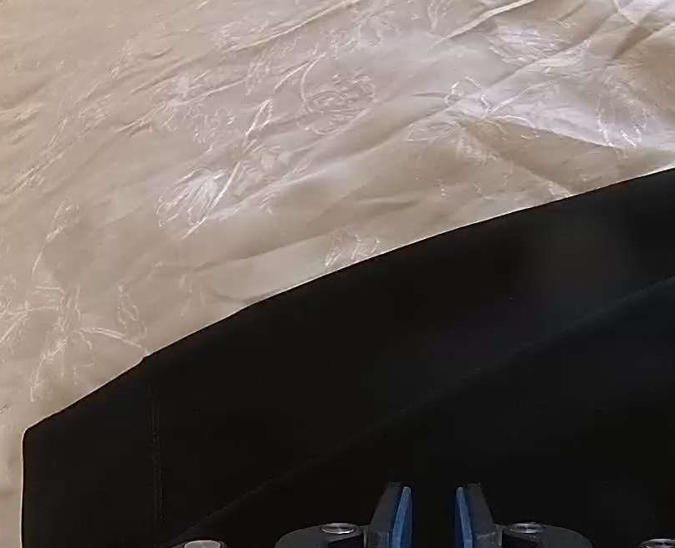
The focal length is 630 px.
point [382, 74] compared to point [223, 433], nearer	Point [223, 433]
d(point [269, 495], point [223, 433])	0.044 m
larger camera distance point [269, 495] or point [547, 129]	Point [547, 129]
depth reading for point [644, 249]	0.244 m
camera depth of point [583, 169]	0.285 m
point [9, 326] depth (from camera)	0.444 m
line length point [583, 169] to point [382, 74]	0.152 m
